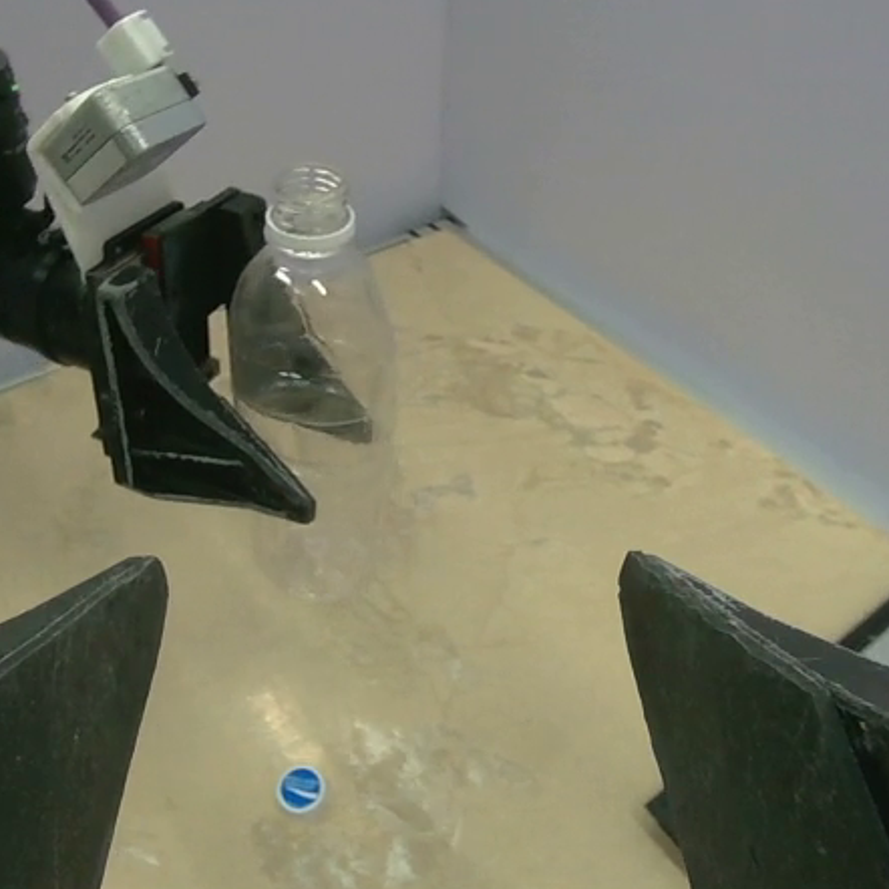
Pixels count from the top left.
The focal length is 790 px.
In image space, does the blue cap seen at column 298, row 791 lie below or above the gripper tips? Below.
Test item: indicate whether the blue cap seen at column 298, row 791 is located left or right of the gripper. Left.
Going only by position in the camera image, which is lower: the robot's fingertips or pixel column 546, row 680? Pixel column 546, row 680.
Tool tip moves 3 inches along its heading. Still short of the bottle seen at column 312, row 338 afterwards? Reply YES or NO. YES.
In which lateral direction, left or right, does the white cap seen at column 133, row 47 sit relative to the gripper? Left.
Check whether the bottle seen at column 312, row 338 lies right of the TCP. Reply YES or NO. NO.
